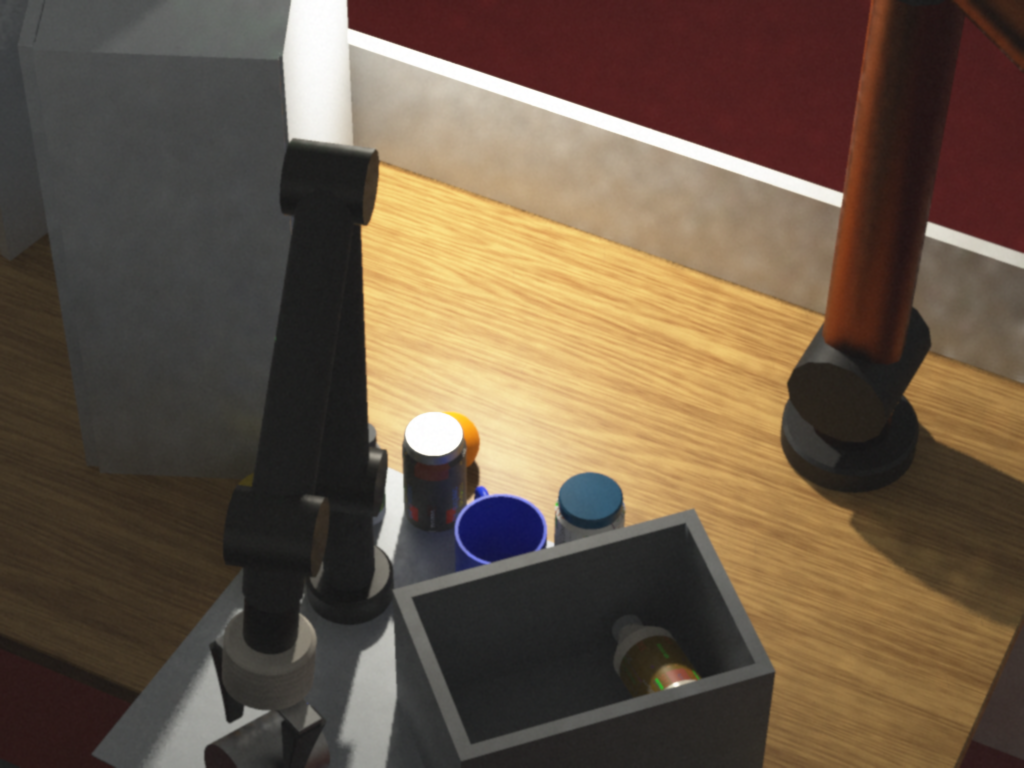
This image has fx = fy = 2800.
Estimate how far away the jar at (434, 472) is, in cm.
280.0
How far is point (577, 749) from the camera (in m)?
2.519
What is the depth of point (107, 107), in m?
2.516
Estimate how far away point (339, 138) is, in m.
3.035
